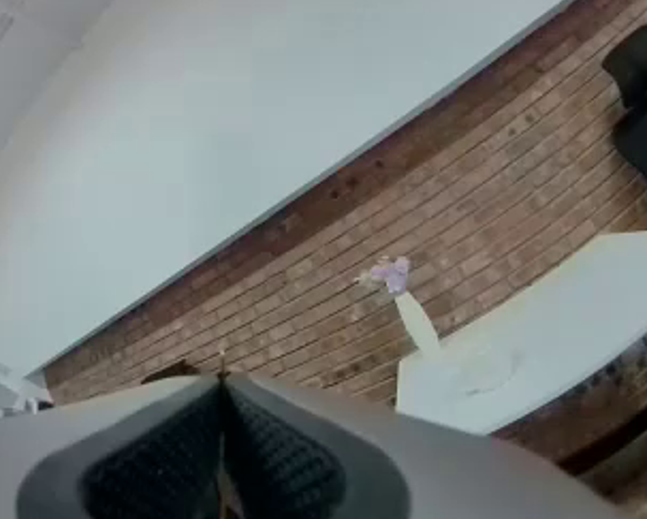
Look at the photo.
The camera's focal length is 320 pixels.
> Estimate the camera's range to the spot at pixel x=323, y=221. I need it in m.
The spot at pixel x=323, y=221 sits about 1.241 m away.
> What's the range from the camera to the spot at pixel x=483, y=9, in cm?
Around 93.8 cm.
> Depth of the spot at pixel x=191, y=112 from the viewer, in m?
About 1.191 m.
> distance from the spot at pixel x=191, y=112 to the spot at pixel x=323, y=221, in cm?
It's about 72.6 cm.
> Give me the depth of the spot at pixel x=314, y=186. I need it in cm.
Looks like 124.4 cm.
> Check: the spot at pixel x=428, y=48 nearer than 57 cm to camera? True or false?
false
